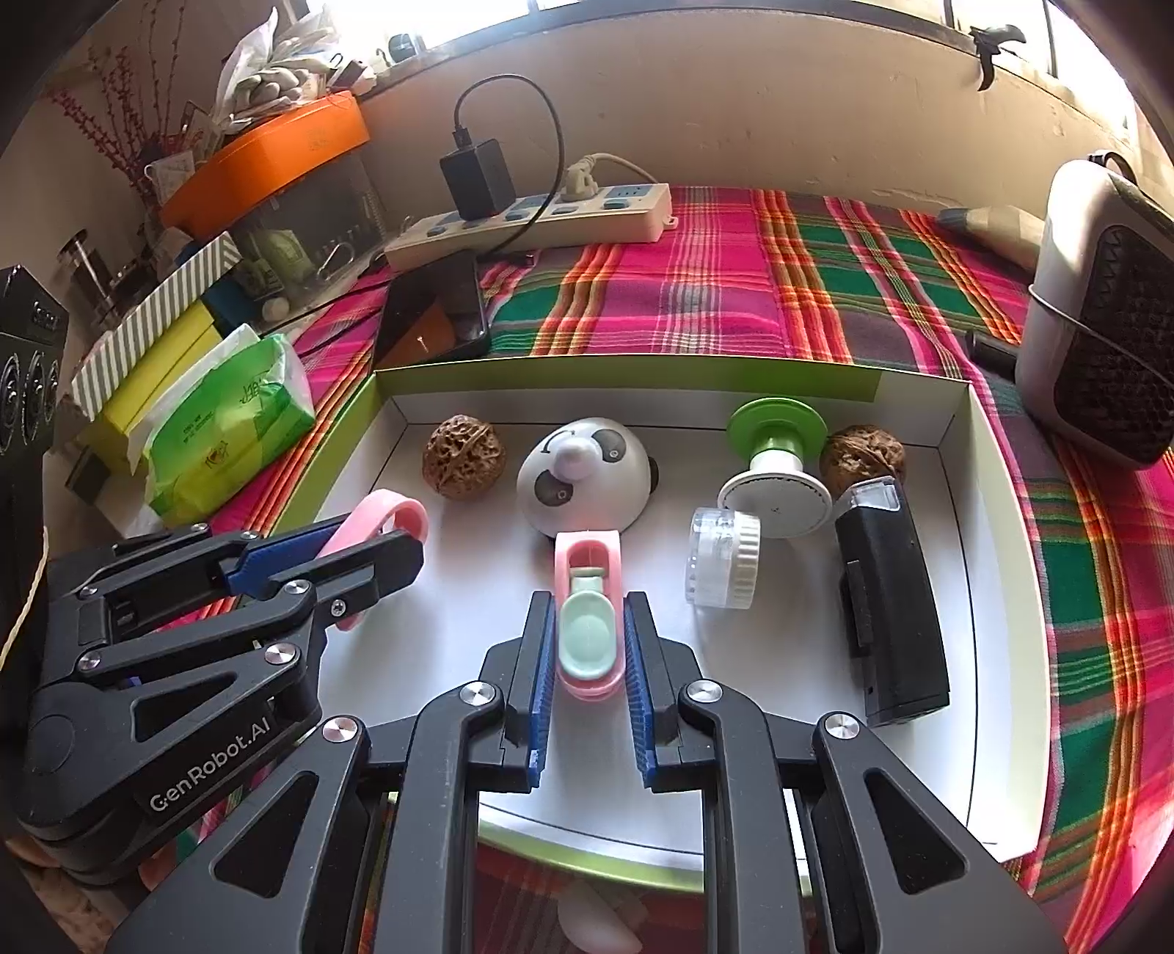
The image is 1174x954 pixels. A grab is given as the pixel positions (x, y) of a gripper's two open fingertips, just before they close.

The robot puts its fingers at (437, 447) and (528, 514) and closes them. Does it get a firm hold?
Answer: Yes

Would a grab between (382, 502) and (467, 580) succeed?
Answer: No

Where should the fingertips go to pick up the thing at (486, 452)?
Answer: [[423, 487], [527, 462]]

